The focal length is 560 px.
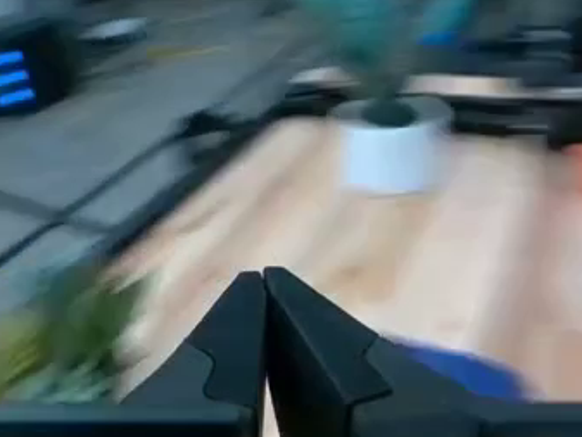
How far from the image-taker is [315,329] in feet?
0.26

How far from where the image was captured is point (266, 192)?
0.62m

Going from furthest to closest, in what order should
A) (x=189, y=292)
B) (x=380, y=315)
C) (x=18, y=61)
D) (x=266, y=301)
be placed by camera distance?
(x=18, y=61) → (x=189, y=292) → (x=380, y=315) → (x=266, y=301)

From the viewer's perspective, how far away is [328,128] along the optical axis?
0.75 meters

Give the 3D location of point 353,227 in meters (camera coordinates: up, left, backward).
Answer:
(-0.008, -0.057, -0.555)

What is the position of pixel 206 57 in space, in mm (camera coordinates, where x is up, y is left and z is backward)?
(1183, 625, -4033)

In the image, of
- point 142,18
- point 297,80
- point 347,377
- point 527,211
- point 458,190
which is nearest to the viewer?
point 347,377

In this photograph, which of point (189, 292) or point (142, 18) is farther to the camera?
point (142, 18)

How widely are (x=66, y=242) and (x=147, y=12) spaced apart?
11.179 ft

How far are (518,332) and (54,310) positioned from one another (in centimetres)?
32.3

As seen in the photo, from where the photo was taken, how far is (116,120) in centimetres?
319.3

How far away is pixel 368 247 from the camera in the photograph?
52.7 centimetres

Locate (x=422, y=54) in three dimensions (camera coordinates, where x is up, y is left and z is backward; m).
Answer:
(0.150, -0.118, -0.528)

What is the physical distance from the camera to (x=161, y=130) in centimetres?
300.2

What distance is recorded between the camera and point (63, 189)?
2.52 meters

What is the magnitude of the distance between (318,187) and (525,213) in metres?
0.20

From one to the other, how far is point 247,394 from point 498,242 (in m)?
0.49

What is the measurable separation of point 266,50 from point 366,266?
378.2 centimetres

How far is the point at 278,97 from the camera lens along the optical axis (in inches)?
32.24

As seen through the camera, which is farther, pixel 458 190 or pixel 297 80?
pixel 297 80

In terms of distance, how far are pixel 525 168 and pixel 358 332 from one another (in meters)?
0.59

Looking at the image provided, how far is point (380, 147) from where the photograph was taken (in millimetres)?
571

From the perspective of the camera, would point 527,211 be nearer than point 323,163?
Yes
